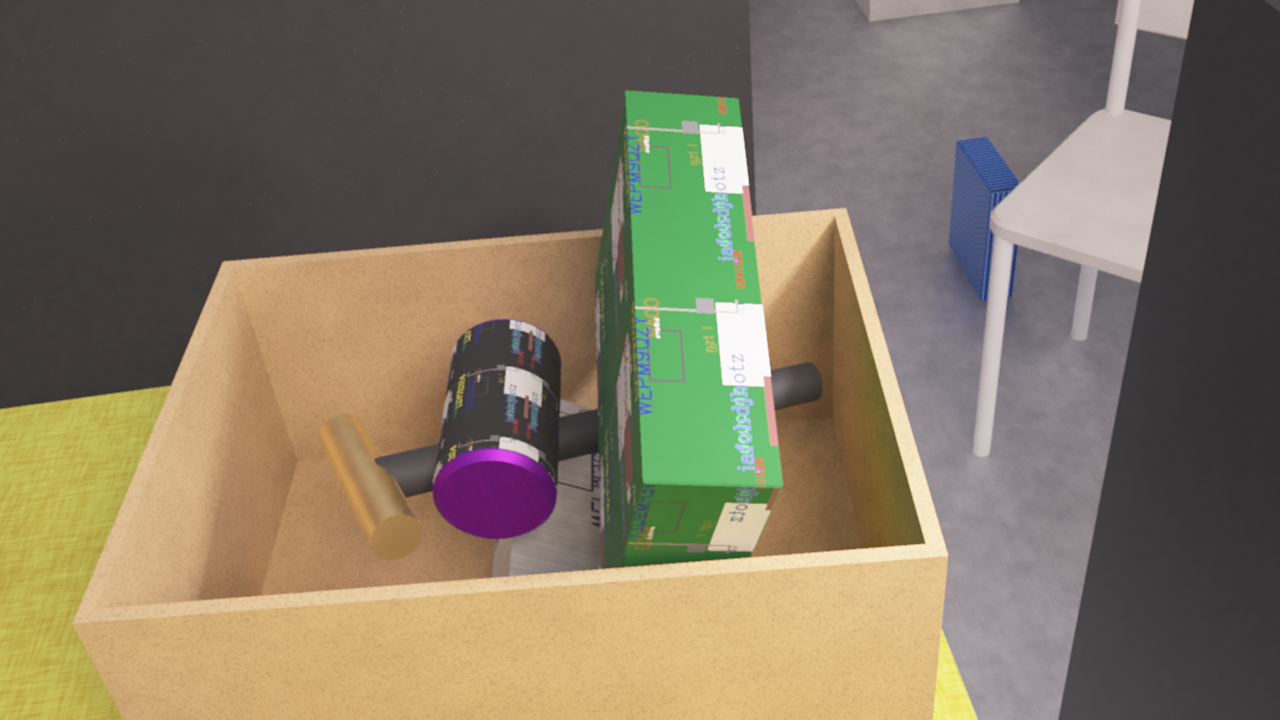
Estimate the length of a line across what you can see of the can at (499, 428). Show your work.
Actual size ≈ 6.3 cm
Endpoints: (441, 424), (558, 433)
Apparent size = √((558 − 441)² + (433 − 424)²) = 117 px
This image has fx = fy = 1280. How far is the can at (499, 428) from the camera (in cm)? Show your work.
Distance = focal length × actual size / apparent size = 1280 × 6.3 / 117 = 68.9 cm
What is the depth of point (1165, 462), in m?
1.08
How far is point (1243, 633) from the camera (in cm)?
98.3
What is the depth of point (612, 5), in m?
1.18
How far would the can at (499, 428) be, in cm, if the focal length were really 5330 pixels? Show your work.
Distance = focal length × actual size / apparent size = 5330 × 6.3 / 117 = 287.0 cm
